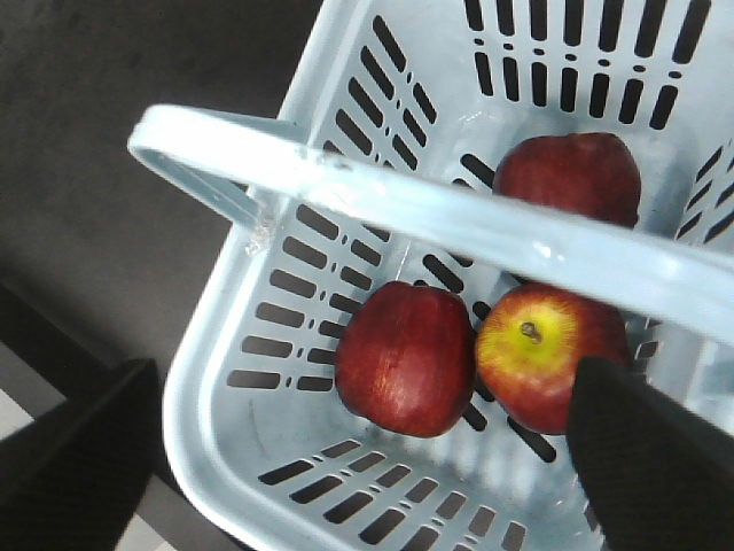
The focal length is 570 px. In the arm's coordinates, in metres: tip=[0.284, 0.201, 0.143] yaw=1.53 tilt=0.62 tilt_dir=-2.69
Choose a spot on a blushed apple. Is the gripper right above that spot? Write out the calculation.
Blushed apple: at (545, 350)
Where the gripper would land: (474, 377)
Offset right in the image ≈ 0.036 m
Offset up in the image ≈ 0.014 m
Image right, in the arm's axes = (cos(yaw), sin(yaw)) = (cos(1.53), sin(1.53)) = (0.041, 0.999)
Image up, in the arm's axes = (-sin(yaw), cos(yaw)) = (-0.999, 0.041)
Move = offset right × image right + offset up × image up = 0.036 × (0.041, 0.999) + 0.014 × (-0.999, 0.041) = (-0.013, 0.037) m
Goal = tip + move = (0.284, 0.201) + (-0.013, 0.037) = (0.271, 0.238) m
Distance to move = √((-0.013)² + 0.037²) = 0.039 m
Lined up (within 0.02 m)? 0.039 ≥ 0.02, so no
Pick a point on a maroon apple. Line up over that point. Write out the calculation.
Maroon apple: at (404, 359)
Where the gripper would land: (474, 377)
Offset right in the image ≈ -0.034 m
Offset up in the image ≈ 0.009 m
Image right, in the arm's axes = (cos(yaw), sin(yaw)) = (cos(1.53), sin(1.53)) = (0.041, 0.999)
Image up, in the arm's axes = (-sin(yaw), cos(yaw)) = (-0.999, 0.041)
Move = offset right × image right + offset up × image up = -0.034 × (0.041, 0.999) + 0.009 × (-0.999, 0.041) = (-0.010, -0.034) m
Goal = tip + move = (0.284, 0.201) + (-0.010, -0.034) = (0.274, 0.167) m
Distance to move = √((-0.010)² + (-0.034)²) = 0.035 m
Lined up before moving (within 0.02 m)? 0.035 ≥ 0.02, so no
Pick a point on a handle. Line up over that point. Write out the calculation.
Handle: at (401, 195)
Where the gripper would land: (474, 377)
Offset right in the image ≈ 0.005 m (as if seen from straight overhead; perspective puts the point's pixel left of the landing spot)
Offset up in the image ≈ 0.047 m
Image right, in the arm's axes = (cos(yaw), sin(yaw)) = (cos(1.53), sin(1.53)) = (0.041, 0.999)
Image up, in the arm's axes = (-sin(yaw), cos(yaw)) = (-0.999, 0.041)
Move = offset right × image right + offset up × image up = 0.005 × (0.041, 0.999) + 0.047 × (-0.999, 0.041) = (-0.047, 0.007) m
Goal = tip + move = (0.284, 0.201) + (-0.047, 0.007) = (0.237, 0.208) m
Distance to move = √((-0.047)² + 0.007²) = 0.048 m
Lined up before moving (within 0.02 m)? 0.048 ≥ 0.02, so no
